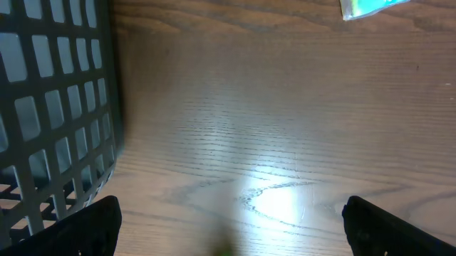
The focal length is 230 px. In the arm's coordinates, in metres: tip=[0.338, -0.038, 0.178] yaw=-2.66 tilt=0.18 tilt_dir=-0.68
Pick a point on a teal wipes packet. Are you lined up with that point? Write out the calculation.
Teal wipes packet: pixel (360, 11)
Where the gripper would land: (240, 111)
Offset right in the image ≈ 0.105 m
Offset up in the image ≈ 0.102 m
Image right, in the arm's axes = (cos(yaw), sin(yaw)) = (cos(-2.66), sin(-2.66)) = (-0.886, -0.463)
Image up, in the arm's axes = (-sin(yaw), cos(yaw)) = (0.463, -0.886)
Move = offset right × image right + offset up × image up = 0.105 × (-0.886, -0.463) + 0.102 × (0.463, -0.886) = (-0.046, -0.139) m
New position = tip + move = (0.338, -0.038) + (-0.046, -0.139) = (0.292, -0.177) m
Length of the move = √((-0.046)² + (-0.139)²) = 0.146 m
Lined up (within 0.02 m)? 0.146 ≥ 0.02, so no
